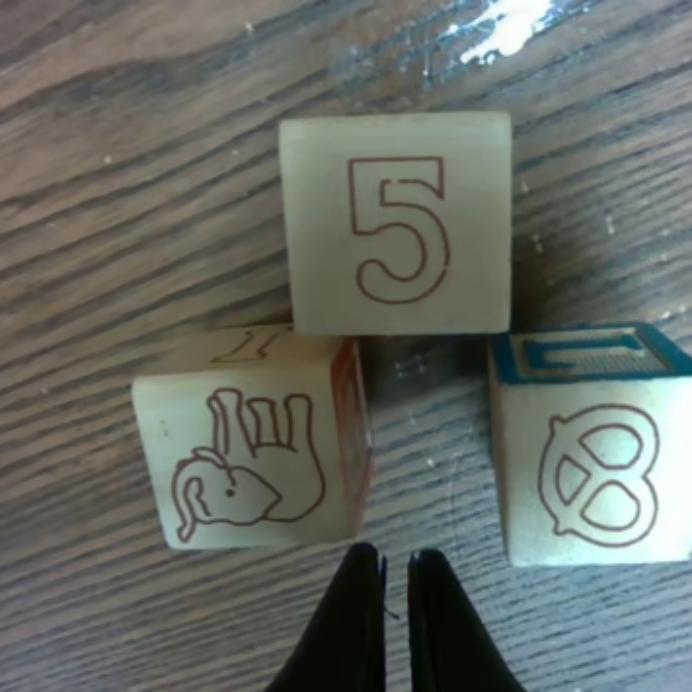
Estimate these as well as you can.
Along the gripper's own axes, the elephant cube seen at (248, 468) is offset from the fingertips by 2.5 cm to the left, 1.5 cm up and 0.7 cm forward.
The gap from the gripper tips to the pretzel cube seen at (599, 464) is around 3.3 cm.
